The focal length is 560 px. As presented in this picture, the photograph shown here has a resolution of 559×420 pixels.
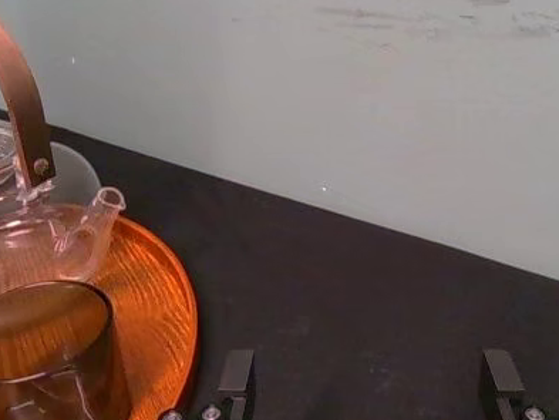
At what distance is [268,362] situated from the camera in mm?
322

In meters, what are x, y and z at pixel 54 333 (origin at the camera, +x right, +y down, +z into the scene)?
(-0.111, 0.062, 0.294)

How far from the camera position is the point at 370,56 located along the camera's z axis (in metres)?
0.40

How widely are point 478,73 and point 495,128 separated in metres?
0.04

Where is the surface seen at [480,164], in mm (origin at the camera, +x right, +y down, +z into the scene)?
(144, -33, 389)

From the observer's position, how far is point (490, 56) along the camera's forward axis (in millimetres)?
355

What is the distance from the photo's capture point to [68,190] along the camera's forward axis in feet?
1.13

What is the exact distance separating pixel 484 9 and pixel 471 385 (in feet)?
0.76

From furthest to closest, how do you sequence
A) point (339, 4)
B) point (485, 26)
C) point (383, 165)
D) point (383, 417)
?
point (383, 165) > point (339, 4) > point (485, 26) > point (383, 417)

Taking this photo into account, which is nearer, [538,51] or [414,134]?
[538,51]

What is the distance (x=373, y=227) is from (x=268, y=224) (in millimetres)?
85

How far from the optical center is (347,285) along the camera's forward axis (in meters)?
0.38

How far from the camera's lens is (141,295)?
1.223 ft

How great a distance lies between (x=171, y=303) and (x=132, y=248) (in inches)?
2.89

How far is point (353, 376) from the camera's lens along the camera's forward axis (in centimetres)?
31.0

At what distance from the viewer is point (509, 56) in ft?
1.14

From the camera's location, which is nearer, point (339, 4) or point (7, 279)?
point (7, 279)

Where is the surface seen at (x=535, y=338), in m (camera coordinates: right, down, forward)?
(0.158, 0.079, 0.330)

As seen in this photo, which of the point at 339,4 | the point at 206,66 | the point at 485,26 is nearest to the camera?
the point at 485,26

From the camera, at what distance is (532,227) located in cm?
38.7

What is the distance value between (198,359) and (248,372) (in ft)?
0.52

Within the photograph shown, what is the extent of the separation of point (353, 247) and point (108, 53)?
0.997ft

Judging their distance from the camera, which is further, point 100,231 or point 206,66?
point 206,66
